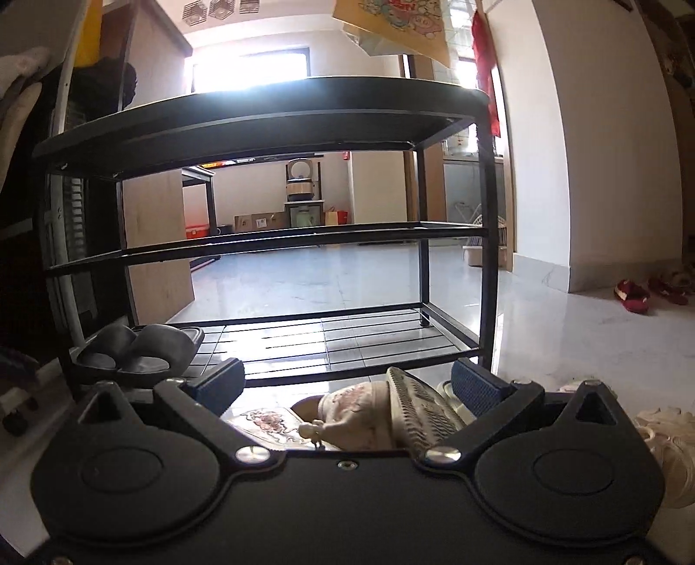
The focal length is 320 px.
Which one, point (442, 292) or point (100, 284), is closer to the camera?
point (100, 284)

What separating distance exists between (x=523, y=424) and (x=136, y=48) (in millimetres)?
1051

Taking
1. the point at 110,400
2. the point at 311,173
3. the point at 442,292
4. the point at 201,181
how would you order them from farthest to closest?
the point at 311,173
the point at 201,181
the point at 442,292
the point at 110,400

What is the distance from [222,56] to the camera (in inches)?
101.22

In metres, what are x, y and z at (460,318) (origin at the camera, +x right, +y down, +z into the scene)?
(0.294, 0.079, 0.819)

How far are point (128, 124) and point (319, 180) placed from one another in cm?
283.3

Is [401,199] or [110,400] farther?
[401,199]

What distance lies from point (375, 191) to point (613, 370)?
96.68 inches

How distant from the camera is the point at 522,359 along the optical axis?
540 mm

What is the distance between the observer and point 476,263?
1.463 meters

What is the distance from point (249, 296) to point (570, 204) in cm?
119.2

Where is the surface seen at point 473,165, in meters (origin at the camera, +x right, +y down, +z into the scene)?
(1.091, -1.066, 2.543)

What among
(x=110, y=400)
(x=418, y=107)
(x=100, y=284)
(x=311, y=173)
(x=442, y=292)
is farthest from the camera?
(x=311, y=173)

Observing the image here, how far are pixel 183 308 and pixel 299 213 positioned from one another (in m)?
2.093

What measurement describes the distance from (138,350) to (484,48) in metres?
1.708

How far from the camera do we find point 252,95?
0.360m

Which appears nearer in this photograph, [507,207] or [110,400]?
[110,400]

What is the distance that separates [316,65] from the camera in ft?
9.278

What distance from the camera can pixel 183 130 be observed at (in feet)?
1.278

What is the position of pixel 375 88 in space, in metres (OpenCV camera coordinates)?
(0.038, -0.273, 0.386)

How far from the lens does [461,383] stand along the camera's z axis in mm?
116

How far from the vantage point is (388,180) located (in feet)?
8.665

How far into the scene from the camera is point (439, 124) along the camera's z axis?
19.42 inches
